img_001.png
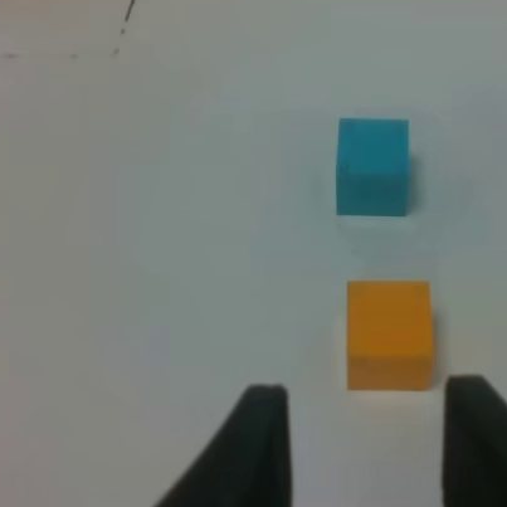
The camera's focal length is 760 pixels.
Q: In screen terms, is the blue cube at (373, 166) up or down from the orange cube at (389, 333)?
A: up
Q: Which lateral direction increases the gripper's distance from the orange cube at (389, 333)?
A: left
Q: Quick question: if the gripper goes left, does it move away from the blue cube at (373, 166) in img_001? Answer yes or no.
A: Yes.
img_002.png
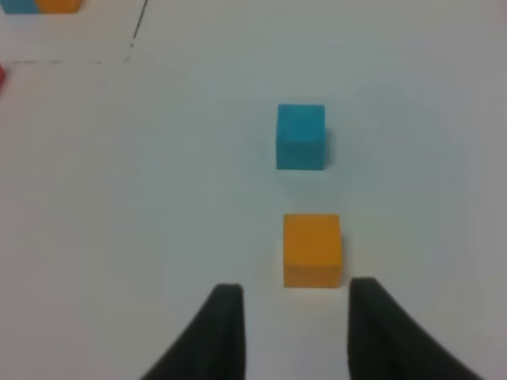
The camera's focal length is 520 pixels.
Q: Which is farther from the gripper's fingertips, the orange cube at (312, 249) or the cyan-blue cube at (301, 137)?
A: cyan-blue cube
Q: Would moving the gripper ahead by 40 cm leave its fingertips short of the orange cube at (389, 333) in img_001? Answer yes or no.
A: No.
